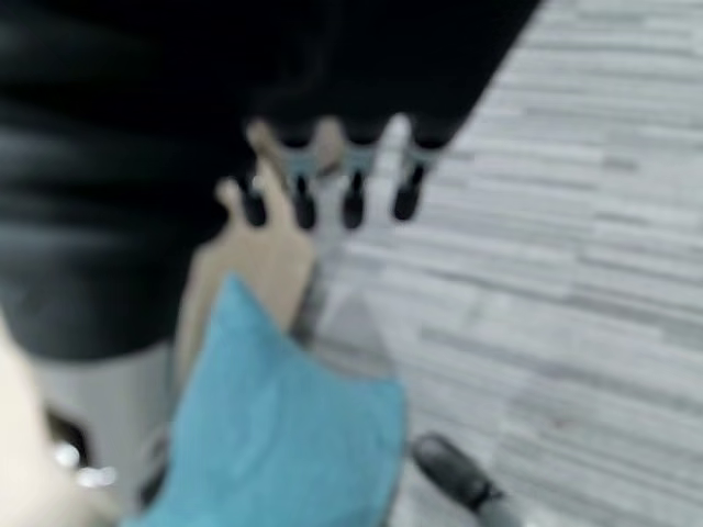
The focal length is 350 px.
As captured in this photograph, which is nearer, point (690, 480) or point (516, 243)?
point (690, 480)

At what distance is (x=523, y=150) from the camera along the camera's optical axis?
73.1cm

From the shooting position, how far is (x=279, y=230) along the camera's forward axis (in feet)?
1.881

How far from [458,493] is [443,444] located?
2.58 inches

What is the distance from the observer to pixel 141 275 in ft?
0.210

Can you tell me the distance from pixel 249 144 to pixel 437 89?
0.132 ft

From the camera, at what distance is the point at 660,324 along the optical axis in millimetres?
548

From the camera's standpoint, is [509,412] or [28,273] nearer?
[28,273]

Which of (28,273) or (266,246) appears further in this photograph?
(266,246)

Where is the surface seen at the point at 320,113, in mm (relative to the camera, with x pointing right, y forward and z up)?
(-3, 77, 37)

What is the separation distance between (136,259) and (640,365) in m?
0.707

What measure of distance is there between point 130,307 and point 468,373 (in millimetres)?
610

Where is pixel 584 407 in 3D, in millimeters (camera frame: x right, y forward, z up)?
(384, 534, -196)

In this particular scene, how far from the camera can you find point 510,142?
0.748 metres

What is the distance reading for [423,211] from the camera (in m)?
0.738

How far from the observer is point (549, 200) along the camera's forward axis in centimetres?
67.1

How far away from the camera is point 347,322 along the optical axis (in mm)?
684

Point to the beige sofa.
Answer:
(259, 264)
